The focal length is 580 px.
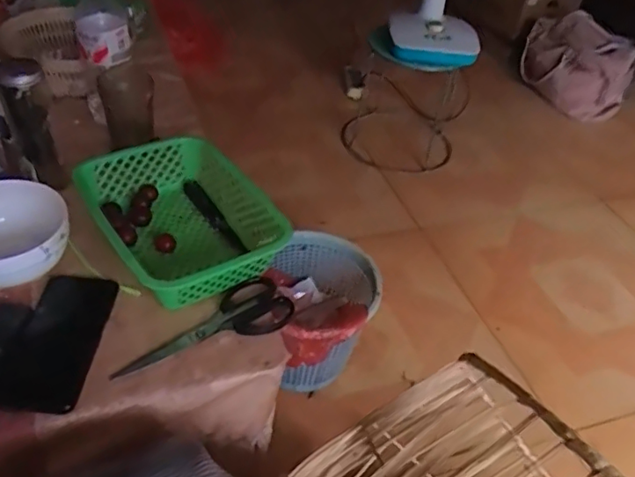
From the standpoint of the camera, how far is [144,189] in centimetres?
74.9

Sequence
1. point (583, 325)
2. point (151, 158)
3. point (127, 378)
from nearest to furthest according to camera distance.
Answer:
point (127, 378), point (151, 158), point (583, 325)

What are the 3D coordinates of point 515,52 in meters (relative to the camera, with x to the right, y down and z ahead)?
(0.753, -0.706, 2.187)

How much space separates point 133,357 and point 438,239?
982 millimetres

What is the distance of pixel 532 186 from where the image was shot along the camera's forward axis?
1.67 m

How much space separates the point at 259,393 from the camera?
0.60 meters

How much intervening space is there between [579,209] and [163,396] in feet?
4.56

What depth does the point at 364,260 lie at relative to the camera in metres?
1.06

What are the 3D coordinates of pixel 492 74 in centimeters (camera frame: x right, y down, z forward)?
(64.1, -60.3, 211.6)

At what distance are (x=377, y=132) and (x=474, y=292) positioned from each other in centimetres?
60.8

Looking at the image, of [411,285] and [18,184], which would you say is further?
[411,285]

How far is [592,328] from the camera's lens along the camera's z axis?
4.129 feet

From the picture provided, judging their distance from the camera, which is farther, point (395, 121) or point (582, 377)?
point (395, 121)

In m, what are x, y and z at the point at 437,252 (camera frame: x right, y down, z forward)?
(0.287, 0.033, 1.378)

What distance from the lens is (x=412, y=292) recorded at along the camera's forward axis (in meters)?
1.27

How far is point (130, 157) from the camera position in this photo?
731mm

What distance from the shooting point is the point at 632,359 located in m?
1.18

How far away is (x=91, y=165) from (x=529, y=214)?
118.9 cm

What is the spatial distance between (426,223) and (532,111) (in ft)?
2.66

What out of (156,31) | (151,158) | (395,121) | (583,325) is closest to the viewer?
(151,158)

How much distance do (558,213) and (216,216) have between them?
114.1cm

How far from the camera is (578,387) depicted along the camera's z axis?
3.673 ft
